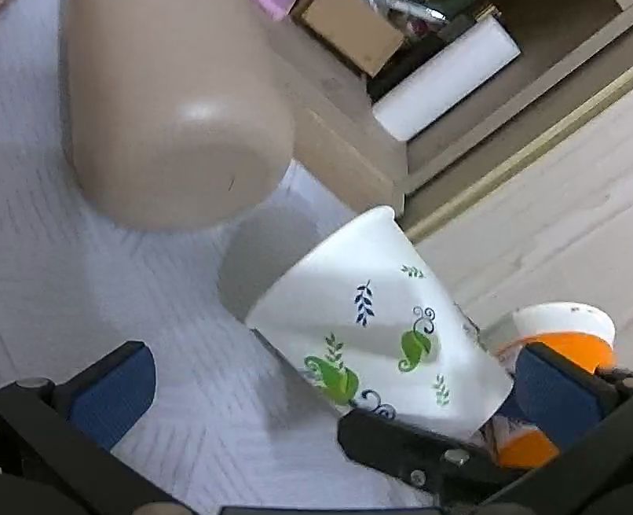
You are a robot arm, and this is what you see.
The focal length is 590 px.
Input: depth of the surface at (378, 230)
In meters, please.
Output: Its depth is about 0.189 m.
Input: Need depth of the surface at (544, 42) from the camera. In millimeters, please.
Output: It's 569 mm away.
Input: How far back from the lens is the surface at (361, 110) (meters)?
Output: I'd estimate 0.641 m.
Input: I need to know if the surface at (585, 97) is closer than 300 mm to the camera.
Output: no
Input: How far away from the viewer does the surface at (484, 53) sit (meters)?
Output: The depth is 0.589 m.
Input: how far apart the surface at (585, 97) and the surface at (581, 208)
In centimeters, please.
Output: That's roughly 11.7 cm.
